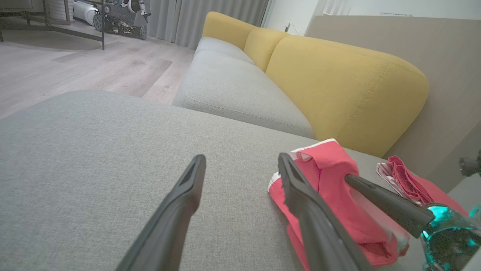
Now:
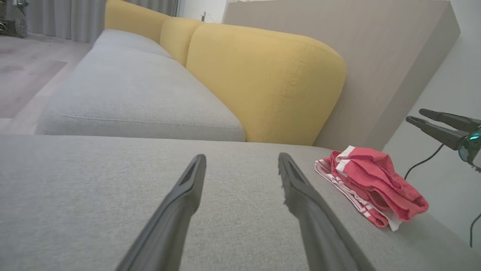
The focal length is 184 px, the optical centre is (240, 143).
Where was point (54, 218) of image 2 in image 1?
[213, 147]
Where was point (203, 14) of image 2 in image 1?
[288, 25]
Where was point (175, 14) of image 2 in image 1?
[260, 24]
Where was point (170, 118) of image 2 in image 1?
[257, 112]
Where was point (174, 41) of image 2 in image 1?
[258, 50]
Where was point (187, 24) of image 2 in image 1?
[272, 35]
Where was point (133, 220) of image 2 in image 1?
[250, 159]
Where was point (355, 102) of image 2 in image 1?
[435, 122]
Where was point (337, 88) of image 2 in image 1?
[416, 105]
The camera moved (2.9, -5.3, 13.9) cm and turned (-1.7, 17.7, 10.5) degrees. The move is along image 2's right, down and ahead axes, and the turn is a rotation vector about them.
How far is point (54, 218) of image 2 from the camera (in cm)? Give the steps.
Same point in image 1: (213, 147)
Lens distortion: too large to triangulate
Depth by eye ≈ 16.2 cm
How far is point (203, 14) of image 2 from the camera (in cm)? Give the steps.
Same point in image 1: (288, 25)
Lens distortion: small
Without the rotation = (288, 25) rotated by (1.7, -17.7, -10.5) degrees = (208, 17)
Shift in x = 208 - 203 = 5 px, too small to triangulate
Depth by eye ≈ 195.9 cm
